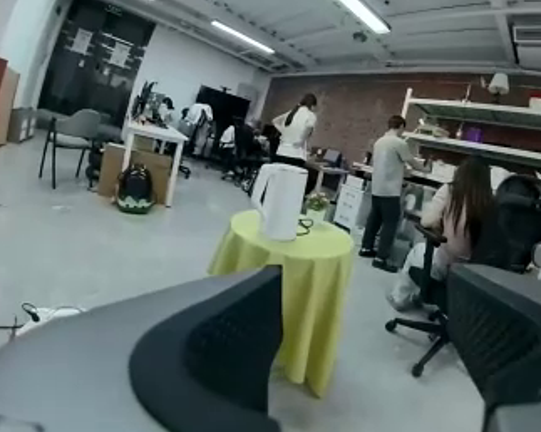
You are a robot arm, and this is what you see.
Given the table @ (315, 270) and pixel (434, 268), the farther one from the lens is pixel (434, 268).
Along the camera's viewing axis, the kettle @ (282, 200) is 0.86 m out.
The estimated depth of pixel (434, 74) from the camera is 2.54 m.
